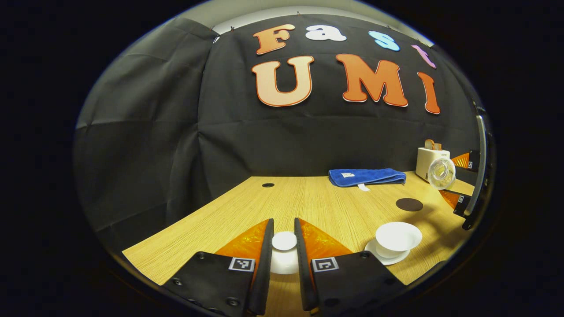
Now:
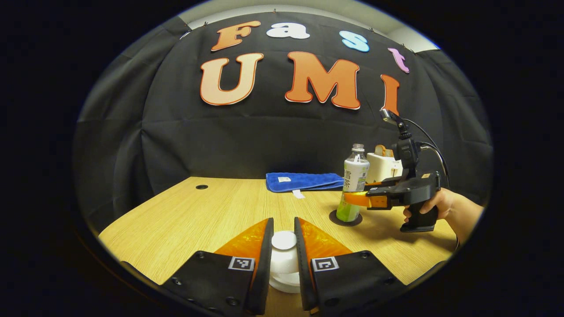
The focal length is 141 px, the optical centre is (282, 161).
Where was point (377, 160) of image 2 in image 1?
[428, 154]
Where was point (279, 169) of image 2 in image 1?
[339, 166]
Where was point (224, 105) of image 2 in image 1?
[285, 106]
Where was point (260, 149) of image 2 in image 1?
[324, 148]
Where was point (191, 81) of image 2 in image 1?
[244, 84]
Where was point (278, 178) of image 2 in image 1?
[342, 174]
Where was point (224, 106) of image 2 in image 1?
[284, 107]
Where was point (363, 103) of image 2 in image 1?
[410, 100]
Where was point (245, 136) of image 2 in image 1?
[309, 135]
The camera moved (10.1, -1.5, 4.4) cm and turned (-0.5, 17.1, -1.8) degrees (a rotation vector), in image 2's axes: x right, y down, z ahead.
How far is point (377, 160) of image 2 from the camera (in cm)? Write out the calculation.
Match in image 1: (428, 154)
Lens distortion: too large to triangulate
Depth by eye ≈ 48.8 cm
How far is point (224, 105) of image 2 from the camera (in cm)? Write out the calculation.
Match in image 1: (285, 106)
Lens distortion: too large to triangulate
Depth by eye ≈ 54.7 cm
